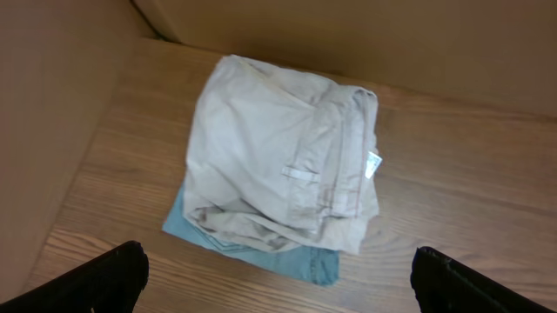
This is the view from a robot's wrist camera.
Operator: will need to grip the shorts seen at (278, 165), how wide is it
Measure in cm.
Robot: 29.0 cm, roughly.
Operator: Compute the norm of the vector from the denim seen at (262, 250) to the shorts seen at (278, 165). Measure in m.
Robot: Roughly 0.120 m in a straight line.
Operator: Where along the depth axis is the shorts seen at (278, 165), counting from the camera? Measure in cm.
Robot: About 40.0 cm.
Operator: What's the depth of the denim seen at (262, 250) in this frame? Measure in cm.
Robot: I'd estimate 39.1 cm.
